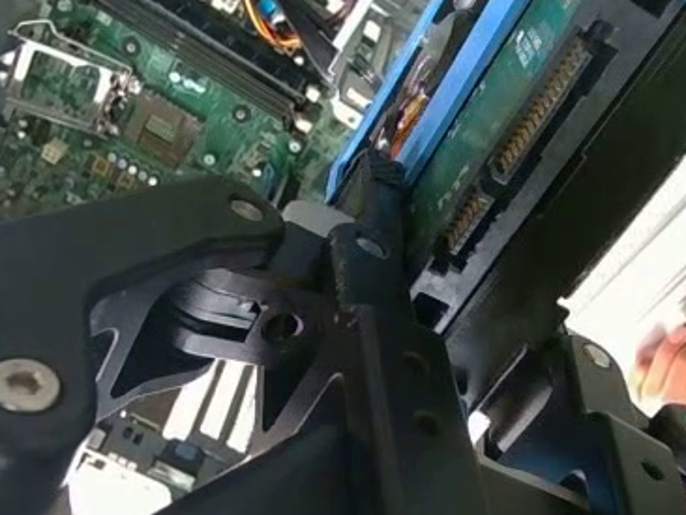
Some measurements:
In camera coordinates, point (265,272) has a depth of 10.8 centimeters.
Seen from the camera, of point (160,64) and point (317,2) the further one is point (160,64).
The distance separating point (160,64) and point (313,73) is roughly 9.6 centimeters.
The depth of point (313,73) is 44.1 centimeters.
Looking through the camera, point (649,227) is about 49.6 centimeters away.
The distance between the camera and point (505,326) comes out to 13.0 centimeters.
The photo places point (520,366) at a depth of 12.7 centimeters.
distance from point (317,2) to point (520,366) is roughly 30.3 centimeters
